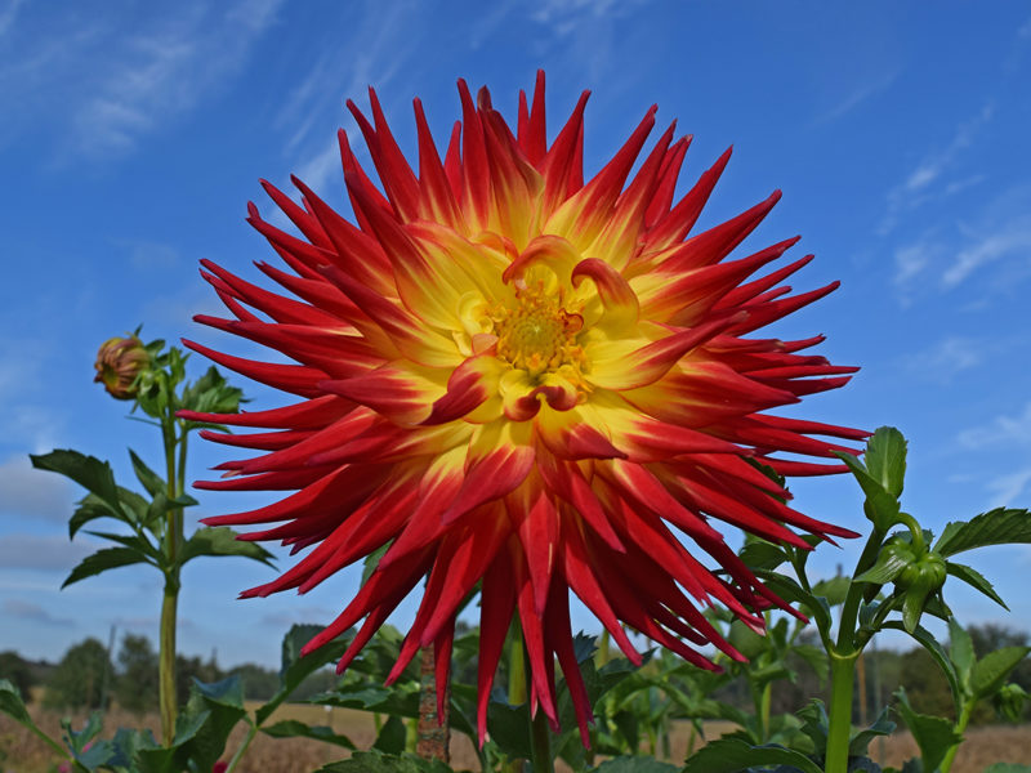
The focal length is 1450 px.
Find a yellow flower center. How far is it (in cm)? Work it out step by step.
Pixel: (538, 333)
Edge pixels: (500, 308), (581, 361)
Span in pixels = √((581 - 500)² + (361 - 308)²) = 97 px
True span ≈ 2.1 cm
Distance = focal length · true span / span in pixels = 1450 · 2.1 / 97 = 31.4 cm
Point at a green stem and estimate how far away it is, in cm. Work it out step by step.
Pixel: (170, 585)
Edge pixels: (165, 745), (170, 412)
Span in pixels = √((170 - 165)² + (745 - 412)²) = 333 px
True span ≈ 10.7 cm
Distance = focal length · true span / span in pixels = 1450 · 10.7 / 333 = 46.6 cm
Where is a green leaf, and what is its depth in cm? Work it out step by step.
Pixel: (299, 664)
Edge pixels: (257, 722), (321, 626)
Span in pixels = √((321 - 257)² + (722 - 626)²) = 115 px
True span ≈ 3.4 cm
Distance = focal length · true span / span in pixels = 1450 · 3.4 / 115 = 42.9 cm
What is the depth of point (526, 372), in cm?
31.0
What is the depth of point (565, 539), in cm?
29.0
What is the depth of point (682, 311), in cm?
29.9
